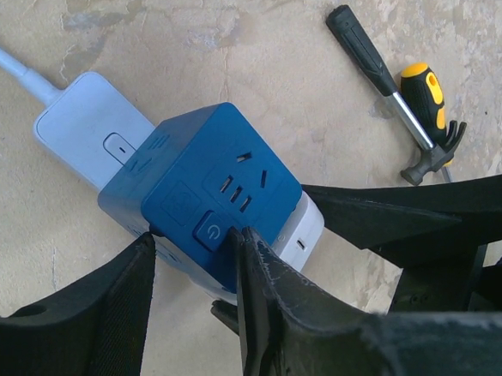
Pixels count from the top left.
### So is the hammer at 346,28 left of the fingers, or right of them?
Right

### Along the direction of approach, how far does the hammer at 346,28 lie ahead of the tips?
7.2 inches

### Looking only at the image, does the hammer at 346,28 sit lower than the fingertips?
No

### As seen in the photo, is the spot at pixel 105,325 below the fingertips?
Yes

